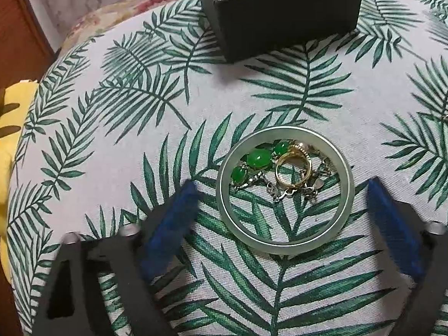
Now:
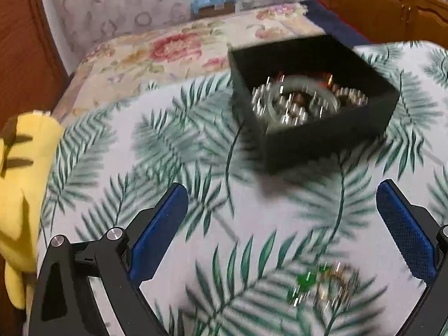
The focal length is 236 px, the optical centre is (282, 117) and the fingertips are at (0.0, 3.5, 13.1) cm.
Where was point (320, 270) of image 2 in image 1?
[279, 149]
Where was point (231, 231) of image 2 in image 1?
[183, 119]
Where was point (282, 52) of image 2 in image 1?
out of view
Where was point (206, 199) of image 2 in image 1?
[163, 92]
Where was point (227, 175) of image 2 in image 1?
[186, 69]
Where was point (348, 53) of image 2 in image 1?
out of view
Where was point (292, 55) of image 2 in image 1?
out of view
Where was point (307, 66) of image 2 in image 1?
out of view
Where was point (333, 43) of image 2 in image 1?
out of view
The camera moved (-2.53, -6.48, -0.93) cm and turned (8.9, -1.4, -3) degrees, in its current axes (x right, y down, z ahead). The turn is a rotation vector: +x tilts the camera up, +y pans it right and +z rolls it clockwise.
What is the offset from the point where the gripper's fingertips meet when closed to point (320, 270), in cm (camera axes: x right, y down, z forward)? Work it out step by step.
Match in image 1: (279, 149)
Lens distortion: too large to triangulate
Depth ≈ 13.7 cm
Right of the camera ≈ 2.6 cm
Down from the camera ≈ 10.6 cm
Offset = (right, down, depth) - fingertips = (2.6, 10.6, 13.7) - (0.0, 3.5, 13.1) = (2.6, 7.1, 0.6) cm
Between the fingers? no
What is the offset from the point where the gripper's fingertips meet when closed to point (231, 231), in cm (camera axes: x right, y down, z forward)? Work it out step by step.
Match in image 1: (183, 119)
Lens distortion: too large to triangulate
Depth ≈ 15.8 cm
Right of the camera ≈ -3.8 cm
Down from the camera ≈ 8.5 cm
Offset = (right, down, depth) - fingertips = (-3.8, 8.5, 15.8) - (0.0, 3.5, 13.1) = (-3.8, 5.0, 2.7) cm
Between the fingers? no
